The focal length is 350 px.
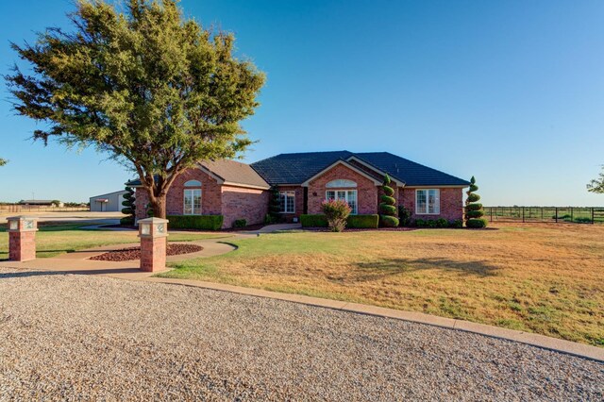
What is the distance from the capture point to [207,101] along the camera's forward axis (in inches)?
490

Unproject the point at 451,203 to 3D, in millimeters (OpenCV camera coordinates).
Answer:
(10971, 173, 25609)

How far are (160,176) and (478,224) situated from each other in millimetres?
20671

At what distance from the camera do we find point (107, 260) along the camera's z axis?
1065 cm

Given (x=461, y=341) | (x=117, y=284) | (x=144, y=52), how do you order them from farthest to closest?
(x=144, y=52) > (x=117, y=284) > (x=461, y=341)

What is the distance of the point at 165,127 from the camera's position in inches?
463

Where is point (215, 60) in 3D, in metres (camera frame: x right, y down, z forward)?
(-3.06, -4.96, 12.36)

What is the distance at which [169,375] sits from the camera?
11.9ft

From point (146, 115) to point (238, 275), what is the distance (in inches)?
240

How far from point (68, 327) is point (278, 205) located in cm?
2471

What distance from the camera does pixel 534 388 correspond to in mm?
3486

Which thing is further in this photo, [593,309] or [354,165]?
[354,165]

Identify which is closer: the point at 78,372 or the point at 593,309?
the point at 78,372

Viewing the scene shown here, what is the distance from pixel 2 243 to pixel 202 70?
37.1ft

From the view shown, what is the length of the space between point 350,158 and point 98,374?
80.9 ft

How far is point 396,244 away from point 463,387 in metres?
11.1

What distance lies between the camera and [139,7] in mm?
11617

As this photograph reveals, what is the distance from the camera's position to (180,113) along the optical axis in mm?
11406

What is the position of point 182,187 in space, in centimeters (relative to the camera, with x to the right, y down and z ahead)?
(-852, -98, 2492)

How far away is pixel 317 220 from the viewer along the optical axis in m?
24.4

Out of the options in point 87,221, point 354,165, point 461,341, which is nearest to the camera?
point 461,341

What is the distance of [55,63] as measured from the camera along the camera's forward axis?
997 centimetres
